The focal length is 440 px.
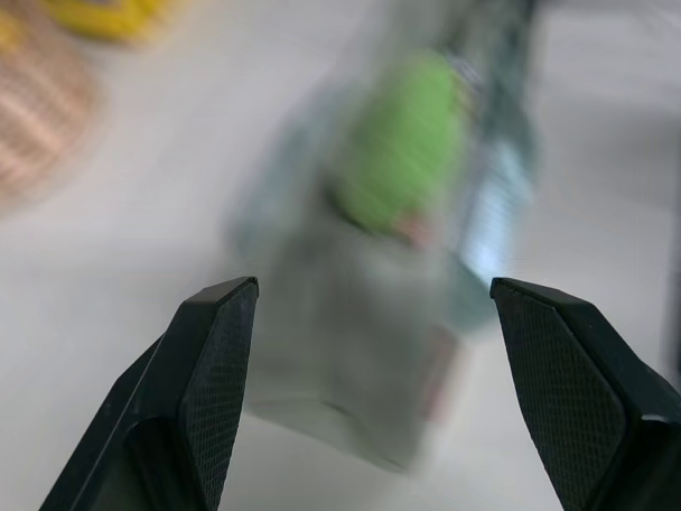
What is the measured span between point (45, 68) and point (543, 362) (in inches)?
15.53

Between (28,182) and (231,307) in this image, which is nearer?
(231,307)

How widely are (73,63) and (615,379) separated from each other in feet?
1.431

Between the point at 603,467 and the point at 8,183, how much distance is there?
0.409 meters

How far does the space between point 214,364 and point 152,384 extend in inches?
0.43

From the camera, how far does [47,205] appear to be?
0.356 metres

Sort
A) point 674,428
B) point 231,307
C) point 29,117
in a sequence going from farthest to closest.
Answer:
point 29,117
point 231,307
point 674,428

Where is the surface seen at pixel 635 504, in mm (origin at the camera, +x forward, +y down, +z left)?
(60, 34, -41)

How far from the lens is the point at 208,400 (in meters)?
0.068

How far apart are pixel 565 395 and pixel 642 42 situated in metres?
0.389

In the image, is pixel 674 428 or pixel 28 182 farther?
pixel 28 182

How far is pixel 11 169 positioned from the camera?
330mm

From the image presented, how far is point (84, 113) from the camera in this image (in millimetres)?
370

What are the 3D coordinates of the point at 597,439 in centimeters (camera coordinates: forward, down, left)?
(6.4, 2.7, -3.8)

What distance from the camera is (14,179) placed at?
0.335 metres

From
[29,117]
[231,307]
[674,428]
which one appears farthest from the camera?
[29,117]

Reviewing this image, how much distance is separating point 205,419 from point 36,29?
38.3 cm

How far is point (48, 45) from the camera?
0.334m

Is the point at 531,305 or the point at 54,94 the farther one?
the point at 54,94

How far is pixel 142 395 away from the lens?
0.199ft

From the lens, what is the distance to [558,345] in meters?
0.075

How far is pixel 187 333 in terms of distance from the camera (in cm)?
7.0

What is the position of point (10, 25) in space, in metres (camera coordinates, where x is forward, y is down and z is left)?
(0.359, -0.189, 0.271)
